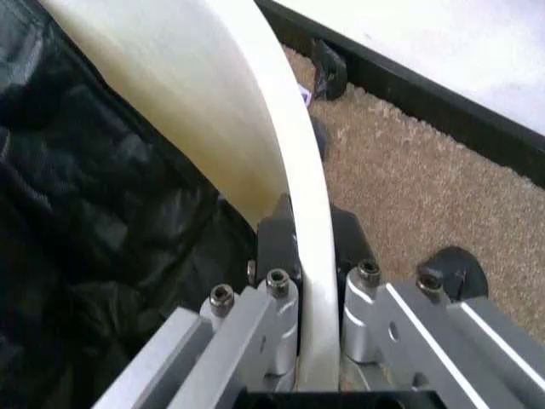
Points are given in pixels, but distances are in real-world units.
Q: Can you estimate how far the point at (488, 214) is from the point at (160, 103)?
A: About 34.1 centimetres.
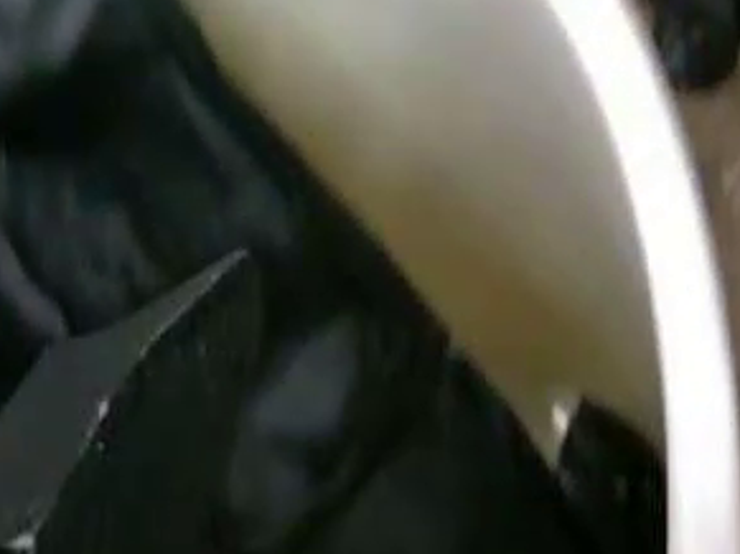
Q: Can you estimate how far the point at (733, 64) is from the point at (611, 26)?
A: About 29.1 centimetres.
